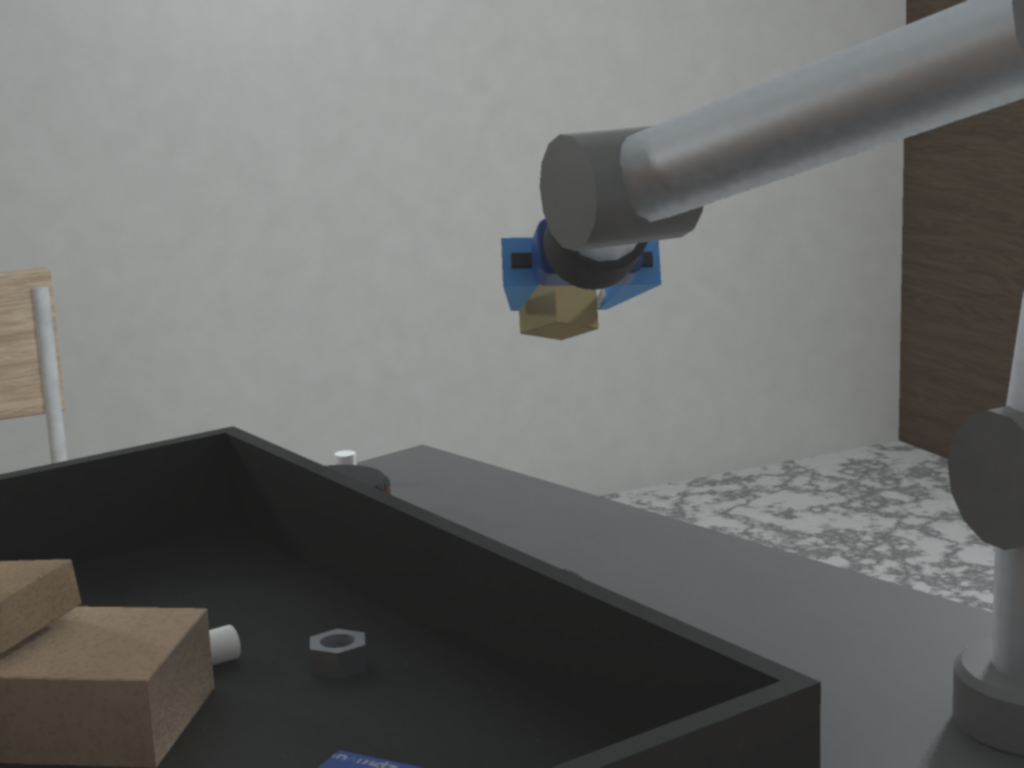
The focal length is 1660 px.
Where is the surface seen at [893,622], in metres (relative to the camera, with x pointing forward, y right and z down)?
(1.021, 0.235, 0.147)

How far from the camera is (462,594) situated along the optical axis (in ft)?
3.226

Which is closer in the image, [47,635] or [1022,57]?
[1022,57]

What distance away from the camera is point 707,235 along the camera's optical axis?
13.756 ft

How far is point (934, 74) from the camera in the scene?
81.0 cm

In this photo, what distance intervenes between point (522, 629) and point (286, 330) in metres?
2.896

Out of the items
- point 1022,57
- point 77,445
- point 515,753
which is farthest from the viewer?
point 77,445

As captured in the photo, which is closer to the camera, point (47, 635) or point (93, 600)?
point (47, 635)

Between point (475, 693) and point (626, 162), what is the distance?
320 millimetres

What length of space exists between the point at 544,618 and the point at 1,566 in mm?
307

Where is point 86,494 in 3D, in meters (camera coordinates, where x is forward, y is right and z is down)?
(1.165, -0.299, 0.078)

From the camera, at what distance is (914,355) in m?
4.472

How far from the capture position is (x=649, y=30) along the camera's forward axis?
4.005 m

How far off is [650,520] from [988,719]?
0.410 meters

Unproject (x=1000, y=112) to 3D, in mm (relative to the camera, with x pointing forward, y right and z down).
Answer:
(4037, 1188, -660)

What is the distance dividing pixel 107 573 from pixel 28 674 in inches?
11.40

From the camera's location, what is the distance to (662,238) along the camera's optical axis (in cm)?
102.8

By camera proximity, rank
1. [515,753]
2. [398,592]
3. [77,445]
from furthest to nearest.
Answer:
[77,445]
[398,592]
[515,753]

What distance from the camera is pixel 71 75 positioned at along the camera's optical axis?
3460 mm

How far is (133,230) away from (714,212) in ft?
4.800

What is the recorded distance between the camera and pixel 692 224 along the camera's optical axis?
1019mm

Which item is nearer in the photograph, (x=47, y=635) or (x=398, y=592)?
(x=47, y=635)

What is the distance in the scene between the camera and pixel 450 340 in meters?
3.951
